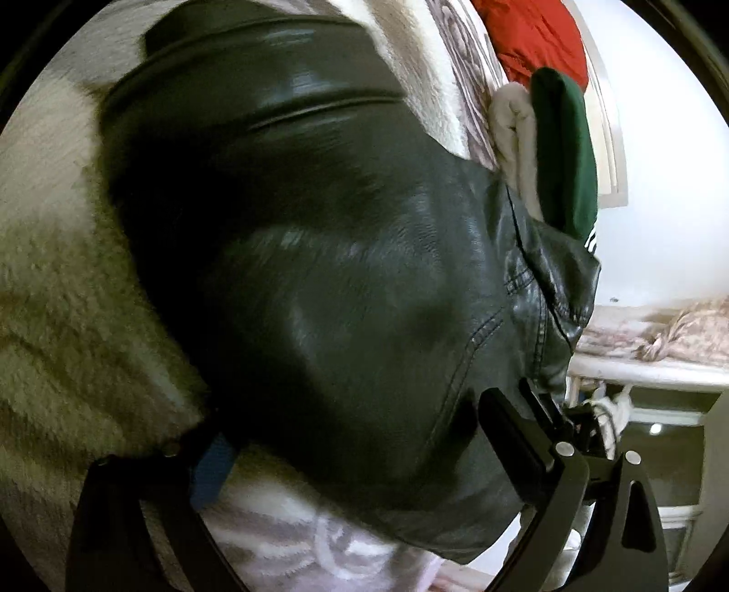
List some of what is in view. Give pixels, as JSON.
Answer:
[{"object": "cream fleece blanket", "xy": [54, 291]}, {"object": "black leather jacket", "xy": [346, 283]}, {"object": "red garment", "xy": [541, 41]}]

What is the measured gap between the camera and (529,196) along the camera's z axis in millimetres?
360

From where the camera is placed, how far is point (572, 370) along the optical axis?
3.785 ft

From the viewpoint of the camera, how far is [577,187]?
10.81 inches

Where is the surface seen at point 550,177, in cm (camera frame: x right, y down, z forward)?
(26.5, -18.9, 31.0)

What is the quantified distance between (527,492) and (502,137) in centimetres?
43.6

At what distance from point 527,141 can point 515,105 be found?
57 millimetres

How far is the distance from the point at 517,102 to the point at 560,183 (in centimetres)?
13.2

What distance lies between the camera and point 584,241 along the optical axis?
1.067 feet

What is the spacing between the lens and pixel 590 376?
1.086m

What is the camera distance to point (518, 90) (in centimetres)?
26.7

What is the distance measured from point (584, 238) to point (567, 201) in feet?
0.224

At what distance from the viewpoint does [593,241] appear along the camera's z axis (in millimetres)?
349

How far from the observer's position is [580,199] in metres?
0.285

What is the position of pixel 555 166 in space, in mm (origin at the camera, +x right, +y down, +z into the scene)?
(264, -199, 291)
